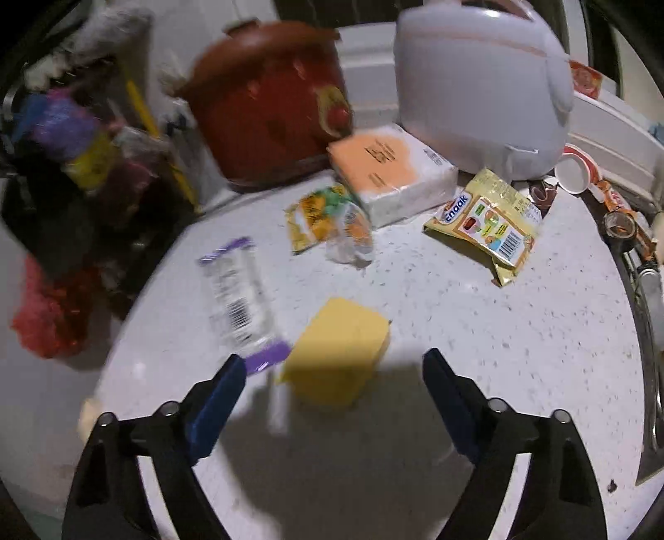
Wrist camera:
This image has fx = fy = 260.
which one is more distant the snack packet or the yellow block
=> The snack packet.
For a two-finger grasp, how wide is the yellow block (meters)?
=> About 0.047m.
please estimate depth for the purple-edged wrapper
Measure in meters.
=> About 0.181m.
